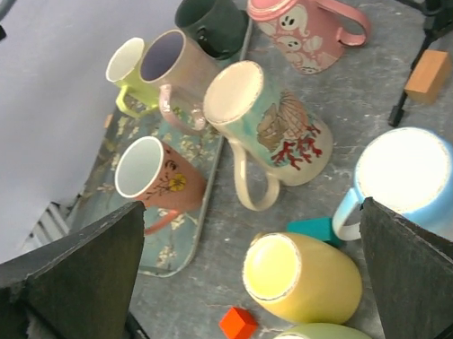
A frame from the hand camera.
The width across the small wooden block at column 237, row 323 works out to 3.3 cm.
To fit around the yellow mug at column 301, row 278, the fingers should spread 7.0 cm.
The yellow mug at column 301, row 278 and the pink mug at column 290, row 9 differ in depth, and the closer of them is the yellow mug.
